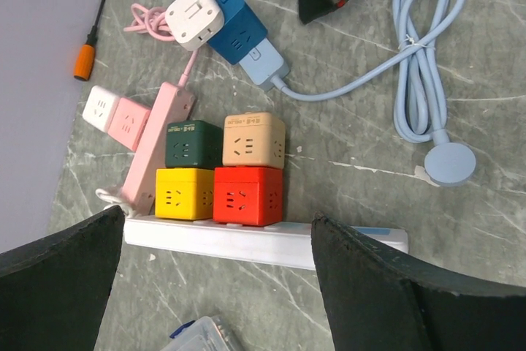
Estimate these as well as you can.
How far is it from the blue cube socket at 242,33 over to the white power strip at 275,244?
238 mm
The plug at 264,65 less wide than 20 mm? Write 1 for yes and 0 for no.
0
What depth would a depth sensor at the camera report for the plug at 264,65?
377 mm
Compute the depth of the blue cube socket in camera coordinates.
359 mm
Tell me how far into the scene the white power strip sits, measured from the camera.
283 mm
